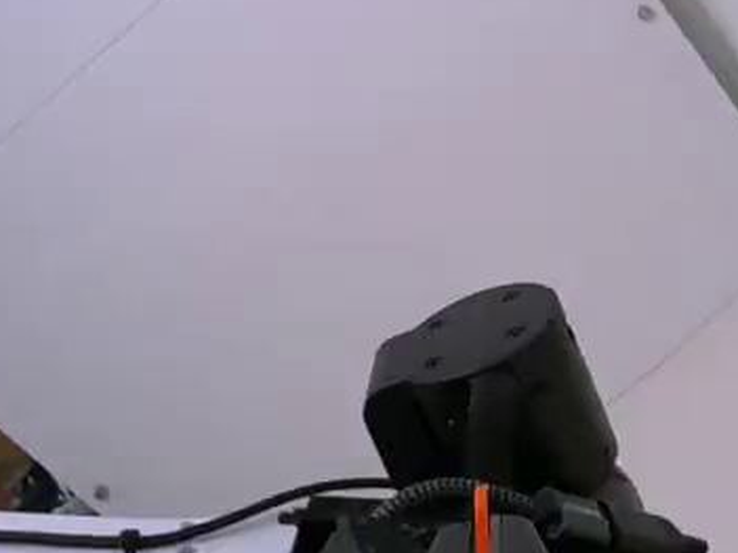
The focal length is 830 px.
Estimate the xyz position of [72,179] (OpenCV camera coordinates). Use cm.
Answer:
(-27.2, -9.1, 80.8)

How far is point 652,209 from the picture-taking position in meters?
0.836

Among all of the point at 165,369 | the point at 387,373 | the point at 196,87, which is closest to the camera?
the point at 387,373

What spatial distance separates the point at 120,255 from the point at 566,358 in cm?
65.1

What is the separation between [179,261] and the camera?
829 millimetres

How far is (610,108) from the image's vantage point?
0.813 meters

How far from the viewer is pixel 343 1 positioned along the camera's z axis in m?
0.780

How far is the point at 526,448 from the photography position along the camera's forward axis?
24.3 centimetres

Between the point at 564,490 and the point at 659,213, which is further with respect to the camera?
the point at 659,213

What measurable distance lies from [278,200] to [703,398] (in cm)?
45.5

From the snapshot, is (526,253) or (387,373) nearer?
(387,373)

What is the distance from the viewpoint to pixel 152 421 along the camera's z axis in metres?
0.865

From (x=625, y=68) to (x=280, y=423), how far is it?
0.505 metres

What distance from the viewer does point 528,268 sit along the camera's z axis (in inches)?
33.21

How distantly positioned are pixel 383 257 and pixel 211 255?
16.7 centimetres

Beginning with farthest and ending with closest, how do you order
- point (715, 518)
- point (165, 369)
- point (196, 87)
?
point (165, 369) → point (196, 87) → point (715, 518)

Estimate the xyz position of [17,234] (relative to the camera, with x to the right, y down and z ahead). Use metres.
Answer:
(-0.324, -0.040, 0.818)

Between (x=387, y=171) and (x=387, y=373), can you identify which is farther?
(x=387, y=171)

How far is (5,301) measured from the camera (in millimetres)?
833

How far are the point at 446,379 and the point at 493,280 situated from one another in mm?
609

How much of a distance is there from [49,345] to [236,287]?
0.613ft

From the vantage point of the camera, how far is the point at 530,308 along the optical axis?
0.263 meters

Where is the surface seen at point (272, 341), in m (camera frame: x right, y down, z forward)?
(-0.094, 0.065, 0.849)
